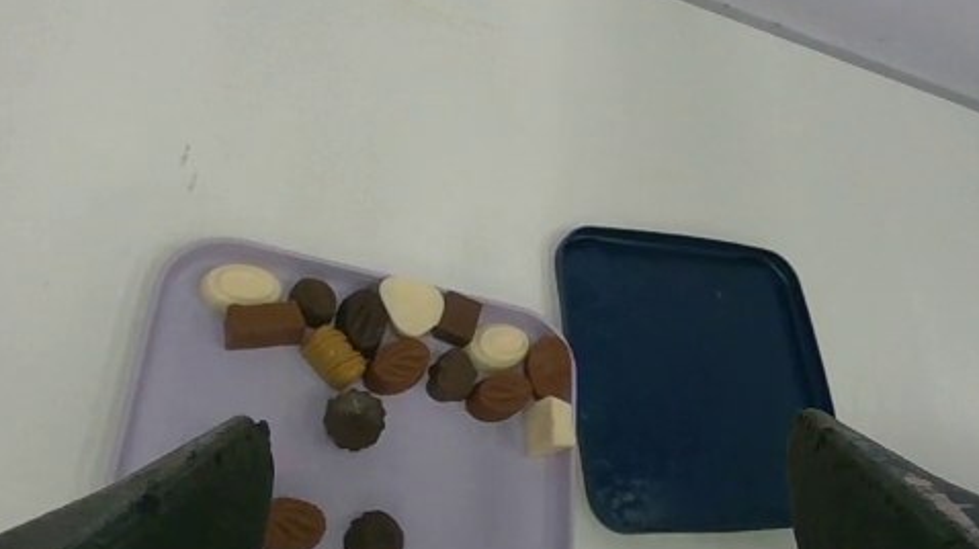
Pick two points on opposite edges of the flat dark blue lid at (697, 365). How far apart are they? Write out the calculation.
Actual span ≈ 18.9 cm
Edges: (680, 235), (719, 532)
Span in pixels = √((719 − 680)² + (532 − 235)²) = 300 px
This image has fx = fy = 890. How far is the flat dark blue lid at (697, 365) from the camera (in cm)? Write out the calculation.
Distance from the camera = focal length × actual span / span in pixels = 890 × 18.9 / 300 = 56.1 cm
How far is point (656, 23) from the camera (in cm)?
66.2
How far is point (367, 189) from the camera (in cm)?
49.4
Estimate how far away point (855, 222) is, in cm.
67.2
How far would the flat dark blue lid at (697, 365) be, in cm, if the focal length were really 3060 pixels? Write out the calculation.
Distance from the camera = focal length × actual span / span in pixels = 3060 × 18.9 / 300 = 192.8 cm
